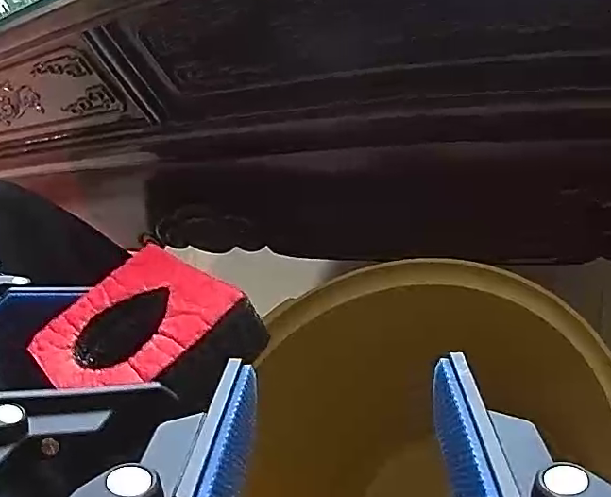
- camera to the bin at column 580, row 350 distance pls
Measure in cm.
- Estimated at 31.7cm.
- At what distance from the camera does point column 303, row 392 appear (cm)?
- 44.2cm, roughly.
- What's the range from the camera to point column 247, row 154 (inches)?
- Estimated at 15.4in.
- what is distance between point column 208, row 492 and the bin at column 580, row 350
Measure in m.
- About 0.294m, straight-line.
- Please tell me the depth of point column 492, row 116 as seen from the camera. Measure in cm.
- That's 29.7cm.
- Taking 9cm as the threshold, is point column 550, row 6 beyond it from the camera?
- Yes.
